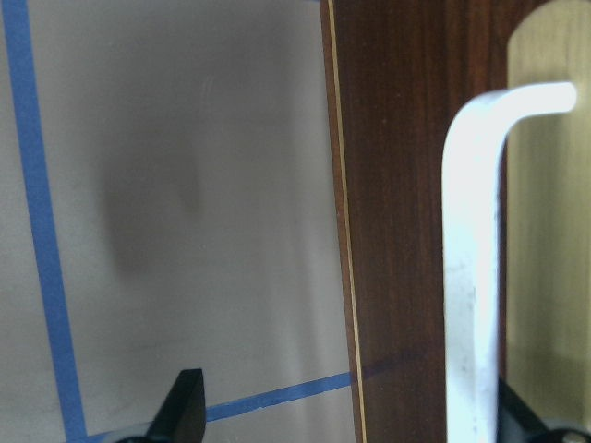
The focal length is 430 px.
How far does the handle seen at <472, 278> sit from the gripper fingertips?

Looks like 6.7 centimetres.

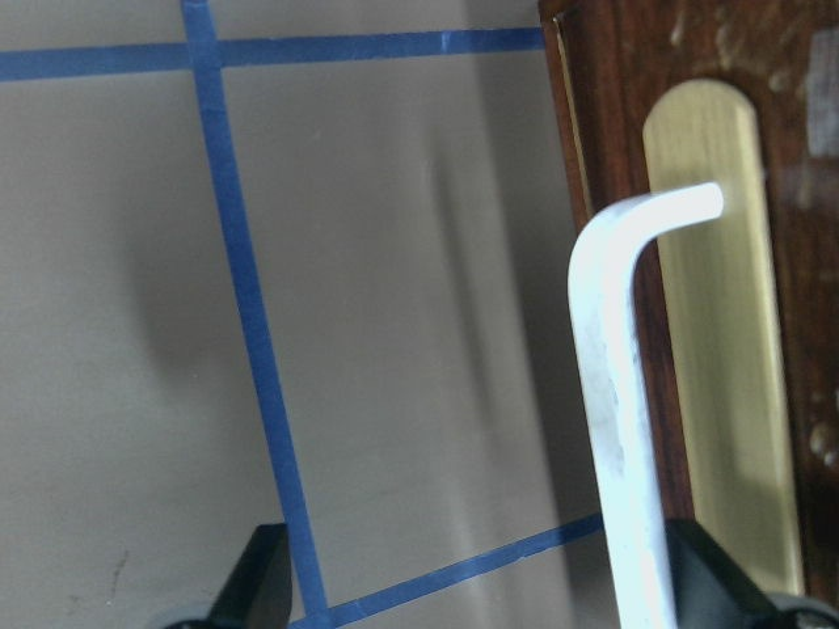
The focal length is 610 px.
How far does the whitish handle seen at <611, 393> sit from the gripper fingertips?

Looks like 5.4 centimetres.

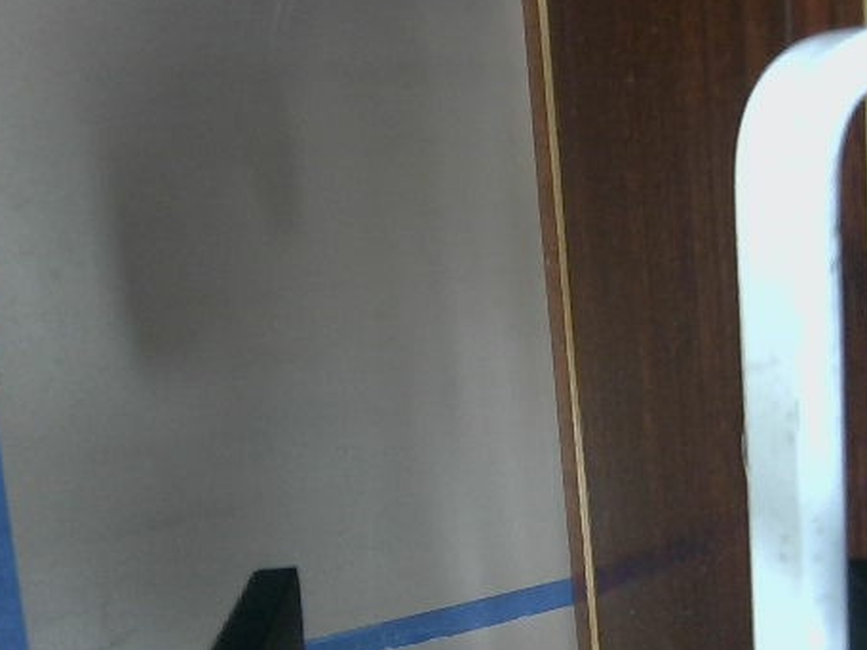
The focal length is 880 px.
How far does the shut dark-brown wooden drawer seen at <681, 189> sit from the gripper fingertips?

Looks like 9.1 centimetres.

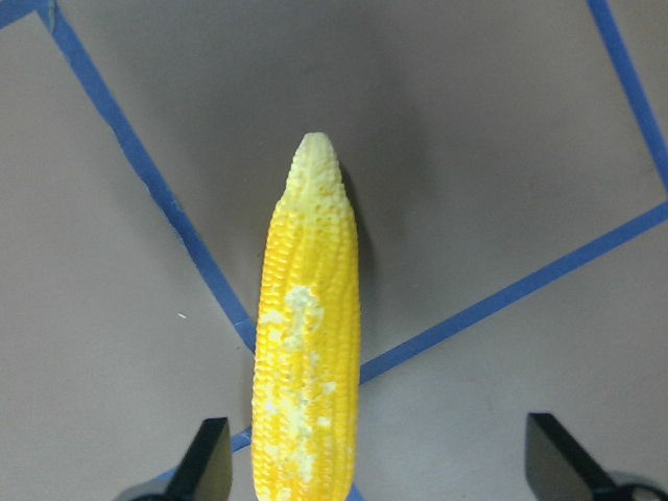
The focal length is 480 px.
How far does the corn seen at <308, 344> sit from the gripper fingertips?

Looks like 6.1 centimetres.

